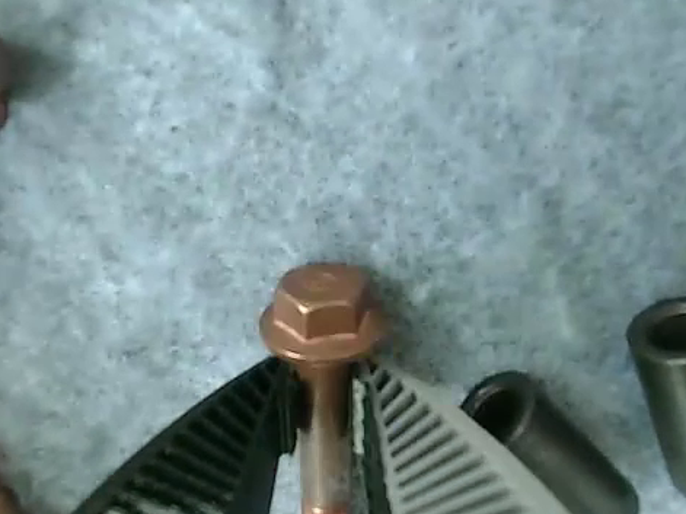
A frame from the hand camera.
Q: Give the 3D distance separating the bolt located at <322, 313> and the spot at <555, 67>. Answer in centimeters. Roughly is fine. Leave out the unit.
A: 5
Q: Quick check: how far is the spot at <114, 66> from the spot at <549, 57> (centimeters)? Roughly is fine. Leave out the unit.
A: 7
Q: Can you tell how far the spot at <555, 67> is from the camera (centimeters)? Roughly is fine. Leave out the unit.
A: 10
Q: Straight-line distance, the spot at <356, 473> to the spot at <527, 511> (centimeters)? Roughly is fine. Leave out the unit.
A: 5
